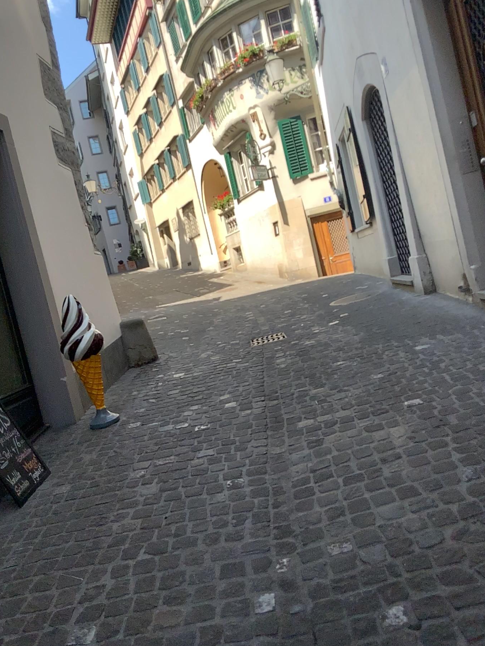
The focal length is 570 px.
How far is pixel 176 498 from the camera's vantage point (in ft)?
8.94

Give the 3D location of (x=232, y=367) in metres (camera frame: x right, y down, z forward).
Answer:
(-0.08, 0.38, 4.93)

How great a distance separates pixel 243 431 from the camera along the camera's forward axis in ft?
11.1

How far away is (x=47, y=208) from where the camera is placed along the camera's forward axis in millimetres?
4862

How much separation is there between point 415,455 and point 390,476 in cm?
19

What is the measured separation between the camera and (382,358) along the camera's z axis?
160 inches

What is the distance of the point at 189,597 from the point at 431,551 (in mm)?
832

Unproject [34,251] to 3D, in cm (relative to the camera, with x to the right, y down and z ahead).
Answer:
(-157, -54, 431)

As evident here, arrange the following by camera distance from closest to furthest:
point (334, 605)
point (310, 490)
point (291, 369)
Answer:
1. point (334, 605)
2. point (310, 490)
3. point (291, 369)

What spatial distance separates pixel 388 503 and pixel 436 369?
1.49 m

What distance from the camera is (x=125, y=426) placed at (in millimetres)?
3999

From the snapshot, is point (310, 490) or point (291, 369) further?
point (291, 369)

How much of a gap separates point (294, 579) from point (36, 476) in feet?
6.04

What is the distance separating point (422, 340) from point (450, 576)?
2.68 metres

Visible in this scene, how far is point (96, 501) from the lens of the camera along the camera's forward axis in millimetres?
2893

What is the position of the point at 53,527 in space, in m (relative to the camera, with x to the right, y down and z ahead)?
(-0.89, 0.97, 2.71)

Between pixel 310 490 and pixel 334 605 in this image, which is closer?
pixel 334 605

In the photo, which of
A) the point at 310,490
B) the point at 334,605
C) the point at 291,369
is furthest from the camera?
the point at 291,369

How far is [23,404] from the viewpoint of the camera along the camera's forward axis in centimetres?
448

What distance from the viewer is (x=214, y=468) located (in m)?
2.96

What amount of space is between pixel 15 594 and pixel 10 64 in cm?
423

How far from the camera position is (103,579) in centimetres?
220
